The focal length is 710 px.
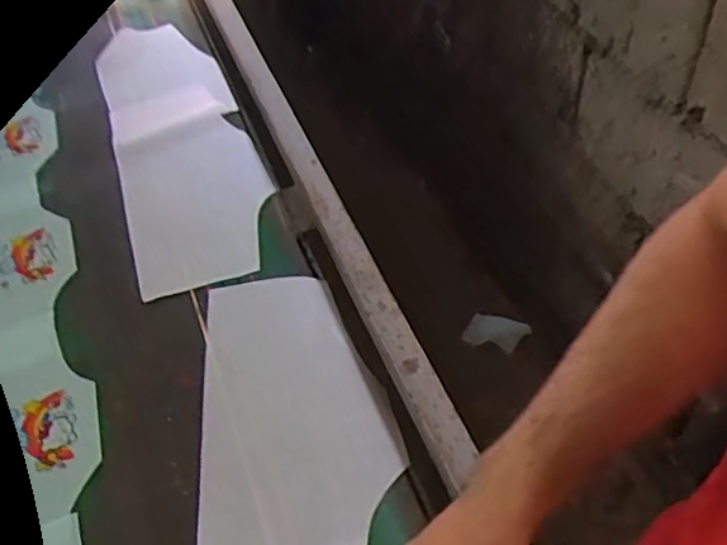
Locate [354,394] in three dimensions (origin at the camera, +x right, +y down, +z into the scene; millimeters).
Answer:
(-9, 111, 647)

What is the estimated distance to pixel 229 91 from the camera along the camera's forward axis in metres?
0.970

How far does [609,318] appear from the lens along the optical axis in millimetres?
450

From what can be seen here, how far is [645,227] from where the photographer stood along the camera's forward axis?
1049mm

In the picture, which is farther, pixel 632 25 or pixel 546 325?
pixel 546 325

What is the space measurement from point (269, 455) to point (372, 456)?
0.297ft

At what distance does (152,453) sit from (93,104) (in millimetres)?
525

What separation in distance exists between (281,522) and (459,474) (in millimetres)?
152

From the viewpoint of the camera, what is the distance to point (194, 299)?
0.726 m

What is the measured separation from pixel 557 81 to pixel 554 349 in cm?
70.5

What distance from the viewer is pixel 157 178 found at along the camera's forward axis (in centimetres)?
86.0

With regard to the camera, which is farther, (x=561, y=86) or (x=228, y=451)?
(x=561, y=86)

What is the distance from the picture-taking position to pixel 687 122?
0.902 meters

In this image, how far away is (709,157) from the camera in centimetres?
90.0

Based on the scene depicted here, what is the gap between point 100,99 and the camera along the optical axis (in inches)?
37.49

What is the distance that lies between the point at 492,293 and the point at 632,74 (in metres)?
0.766

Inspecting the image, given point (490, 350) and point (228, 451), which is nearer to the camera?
point (228, 451)

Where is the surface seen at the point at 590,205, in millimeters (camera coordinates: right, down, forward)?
(355, -104, 1108)

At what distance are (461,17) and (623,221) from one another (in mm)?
417

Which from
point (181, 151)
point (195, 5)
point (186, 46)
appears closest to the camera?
point (181, 151)

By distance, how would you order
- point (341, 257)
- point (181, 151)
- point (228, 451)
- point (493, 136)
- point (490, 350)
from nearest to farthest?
point (228, 451), point (341, 257), point (181, 151), point (493, 136), point (490, 350)

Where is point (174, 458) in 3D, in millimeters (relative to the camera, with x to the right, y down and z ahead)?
(-167, 164, 626)

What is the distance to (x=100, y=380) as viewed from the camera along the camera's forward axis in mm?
679
